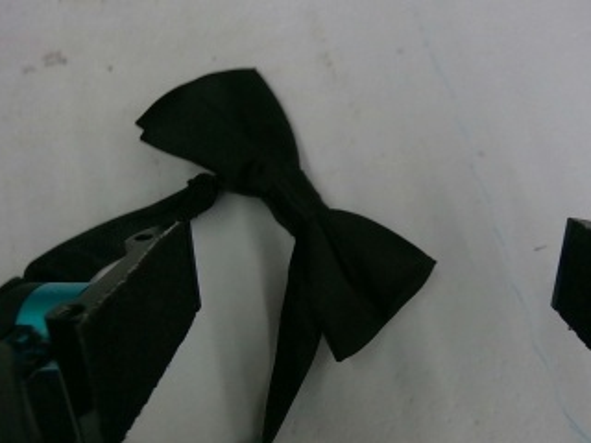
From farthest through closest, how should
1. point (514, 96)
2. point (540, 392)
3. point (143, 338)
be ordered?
point (514, 96) > point (540, 392) > point (143, 338)

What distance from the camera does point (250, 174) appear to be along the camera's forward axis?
123 mm

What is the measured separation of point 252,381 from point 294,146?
0.246 feet

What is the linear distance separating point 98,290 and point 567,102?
0.522 feet

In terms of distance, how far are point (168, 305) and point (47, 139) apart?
0.102 meters

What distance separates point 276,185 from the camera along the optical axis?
0.121 m

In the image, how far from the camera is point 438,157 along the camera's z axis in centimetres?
13.6

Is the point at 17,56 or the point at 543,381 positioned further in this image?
the point at 17,56

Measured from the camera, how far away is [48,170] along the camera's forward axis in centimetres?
14.3

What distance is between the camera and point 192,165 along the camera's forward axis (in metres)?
0.141

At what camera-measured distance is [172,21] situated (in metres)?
0.154

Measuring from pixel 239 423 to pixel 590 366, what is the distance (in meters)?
0.110

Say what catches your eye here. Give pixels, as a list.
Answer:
- black bow tie [298,222]

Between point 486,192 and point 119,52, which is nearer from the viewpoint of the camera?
point 486,192

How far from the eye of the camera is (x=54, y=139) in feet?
0.479

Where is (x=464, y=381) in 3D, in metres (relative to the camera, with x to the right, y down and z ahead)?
(0.052, 0.049, 0.119)

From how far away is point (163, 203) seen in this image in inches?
5.29

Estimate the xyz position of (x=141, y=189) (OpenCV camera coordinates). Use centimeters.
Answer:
(-5.1, -1.1, 14.0)
